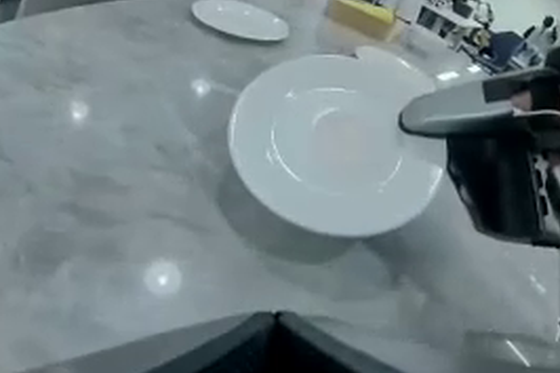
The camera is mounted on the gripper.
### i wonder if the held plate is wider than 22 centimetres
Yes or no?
no

